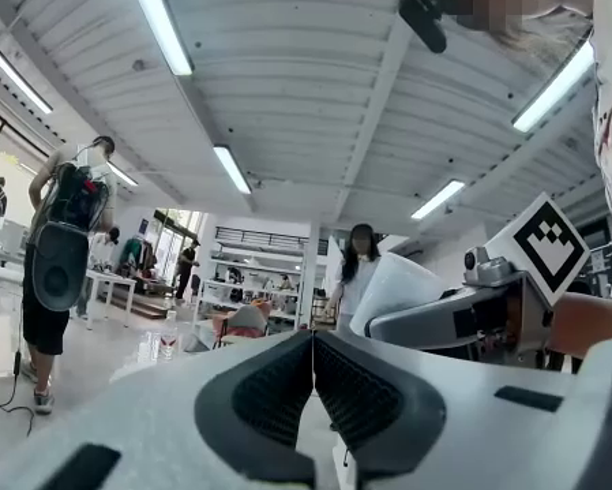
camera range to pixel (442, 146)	7.0 feet.
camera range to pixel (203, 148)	9.0 feet.
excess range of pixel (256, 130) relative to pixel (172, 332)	5.6 feet.
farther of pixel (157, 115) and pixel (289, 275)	Pixel (289, 275).
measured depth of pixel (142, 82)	5.1 feet.
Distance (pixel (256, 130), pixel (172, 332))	8.1 feet.
